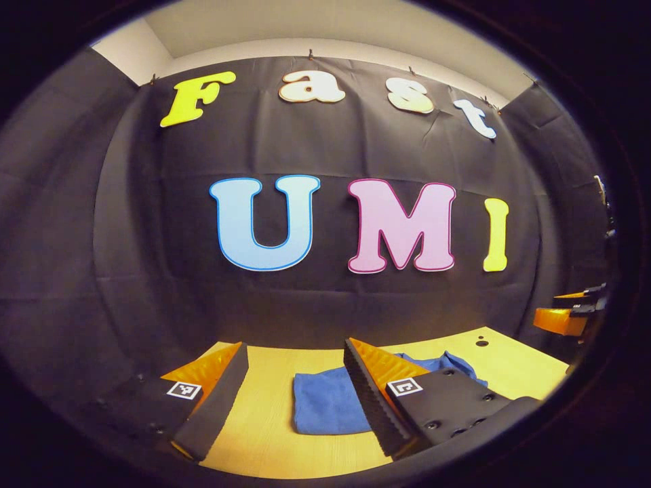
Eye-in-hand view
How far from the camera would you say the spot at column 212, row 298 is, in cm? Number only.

65.4

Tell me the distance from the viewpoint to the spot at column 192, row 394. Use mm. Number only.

52

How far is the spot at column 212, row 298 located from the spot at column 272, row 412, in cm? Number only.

48.1

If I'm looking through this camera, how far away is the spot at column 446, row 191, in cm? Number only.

62.2

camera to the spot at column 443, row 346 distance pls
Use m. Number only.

0.628

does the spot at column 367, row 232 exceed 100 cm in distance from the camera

no

